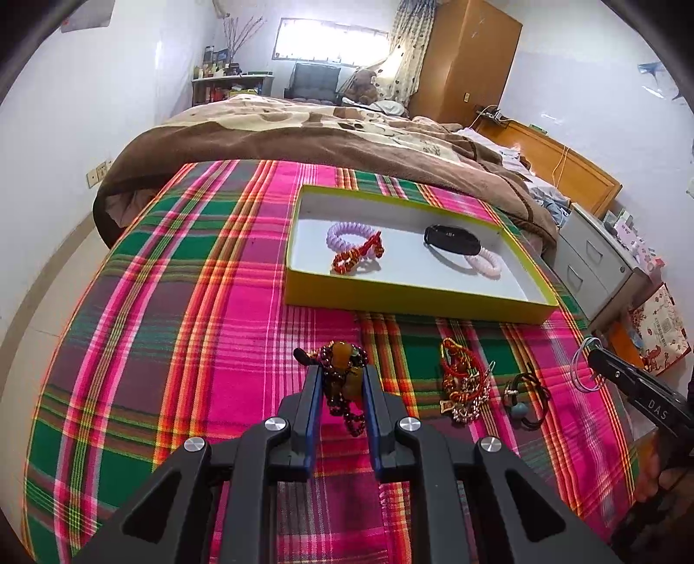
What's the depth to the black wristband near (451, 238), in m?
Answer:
About 0.264 m from the camera.
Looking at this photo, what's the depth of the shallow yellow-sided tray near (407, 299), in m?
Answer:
0.195 m.
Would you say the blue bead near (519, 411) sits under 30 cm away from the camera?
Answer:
Yes
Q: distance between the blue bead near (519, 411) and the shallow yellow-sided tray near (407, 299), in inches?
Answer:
That's roughly 4.9 in.
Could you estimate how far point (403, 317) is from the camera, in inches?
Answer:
It's roughly 8.2 in from the lens.
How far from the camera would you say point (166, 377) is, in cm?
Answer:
Around 13.5 cm.
